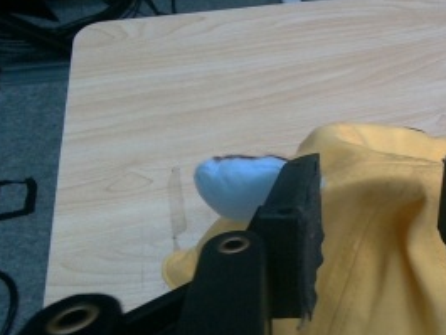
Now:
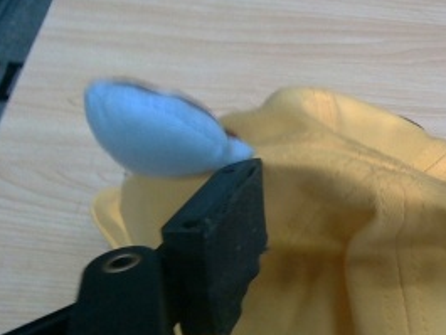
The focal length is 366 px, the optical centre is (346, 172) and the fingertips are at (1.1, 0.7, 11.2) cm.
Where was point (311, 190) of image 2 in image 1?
[368, 199]
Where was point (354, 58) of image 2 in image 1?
[334, 90]
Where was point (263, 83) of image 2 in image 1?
[265, 131]
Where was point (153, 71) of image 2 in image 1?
[170, 145]
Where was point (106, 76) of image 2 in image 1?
[131, 161]
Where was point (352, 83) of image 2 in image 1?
[340, 111]
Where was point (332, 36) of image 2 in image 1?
[310, 77]
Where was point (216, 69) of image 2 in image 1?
[222, 130]
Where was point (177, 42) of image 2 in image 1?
[182, 117]
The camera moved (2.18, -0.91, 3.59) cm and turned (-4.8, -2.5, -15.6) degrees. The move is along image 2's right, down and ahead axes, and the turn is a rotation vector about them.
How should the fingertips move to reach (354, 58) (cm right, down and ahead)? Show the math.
Match in image 1: (334, 90)
Lens distortion: small
Corrected for the turn = (334, 90) rotated by (4.8, 2.5, 15.6) degrees = (377, 59)
Parallax in x = 377 − 354 = 23 px
Pixels from centre = 377 − 346 = 31 px
Depth = (focal length × move right − pixels from centre × move ahead) ÷ parallax = (366 × 2.18 − 31 × 3.59) ÷ 23 = (797.88 − 111.29) ÷ 23 = 686.59 ÷ 23 = 29.9 cm
Right of the camera = (x − centre x) × depth ÷ focal length = (354 − 346) × 29.9 ÷ 366 = 0.7 cm
Down from the camera = (y − centre y) × depth ÷ focal length = (58 − 172) × 29.9 ÷ 366 = -9.3 cm
Offset = (right, down, depth) − fingertips = (0.7, -9.3, 29.9) − (1.1, 0.7, 11.2) = (-0.4, -10.0, 18.7) cm
Between the fingers? no
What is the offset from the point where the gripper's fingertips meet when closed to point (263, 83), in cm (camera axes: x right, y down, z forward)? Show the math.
Match in image 1: (265, 131)
Lens distortion: small
Corrected for the turn = (265, 131) rotated by (4.8, 2.5, 15.6) degrees = (299, 82)
Parallax in x = 299 − 263 = 36 px
Pixels from centre = 299 − 346 = -47 px
Depth = (focal length × move right − pixels from centre × move ahead) ÷ parallax = (366 × 2.18 − (-47) × 3.59) ÷ 36 = (797.88 − (-168.73)) ÷ 36 = 966.61 ÷ 36 = 26.9 cm
Right of the camera = (x − centre x) × depth ÷ focal length = (263 − 346) × 26.9 ÷ 366 = -6.1 cm
Down from the camera = (y − centre y) × depth ÷ focal length = (83 − 172) × 26.9 ÷ 366 = -6.5 cm
Offset = (right, down, depth) − fingertips = (-6.1, -6.5, 26.9) − (1.1, 0.7, 11.2) = (-7.2, -7.2, 15.7) cm
Between the fingers? no
